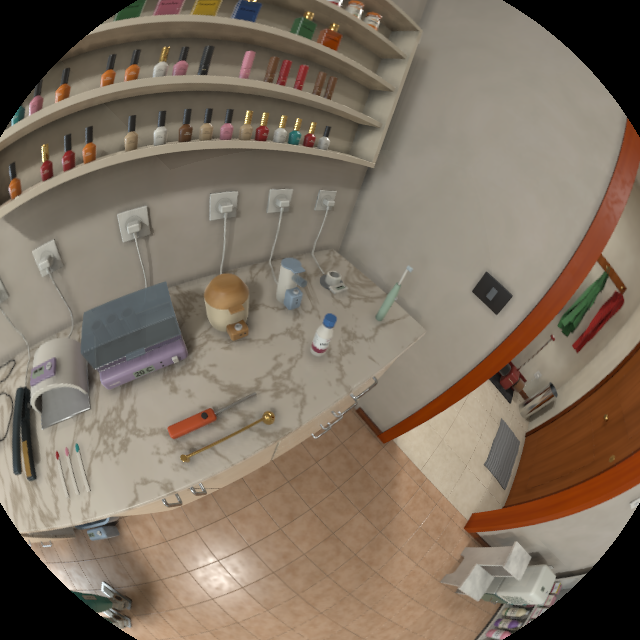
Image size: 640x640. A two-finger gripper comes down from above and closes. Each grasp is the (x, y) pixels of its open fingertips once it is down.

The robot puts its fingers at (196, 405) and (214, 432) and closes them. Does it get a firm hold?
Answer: Yes

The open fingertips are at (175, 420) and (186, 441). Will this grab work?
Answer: No

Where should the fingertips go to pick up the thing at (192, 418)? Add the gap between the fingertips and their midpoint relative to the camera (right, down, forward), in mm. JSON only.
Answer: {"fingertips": [[209, 405], [218, 425]], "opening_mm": 48, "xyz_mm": [-217, 195, 390]}

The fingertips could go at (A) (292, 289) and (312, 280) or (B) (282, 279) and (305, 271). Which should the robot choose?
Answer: B

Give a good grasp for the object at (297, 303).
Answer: [[277, 272], [305, 277]]

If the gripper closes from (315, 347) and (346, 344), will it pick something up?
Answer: No

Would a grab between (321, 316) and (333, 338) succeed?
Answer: Yes

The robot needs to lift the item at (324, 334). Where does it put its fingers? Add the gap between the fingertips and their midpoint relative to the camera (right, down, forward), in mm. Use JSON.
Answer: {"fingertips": [[317, 324], [336, 332]], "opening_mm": 48, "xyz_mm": [16, 18, 506]}

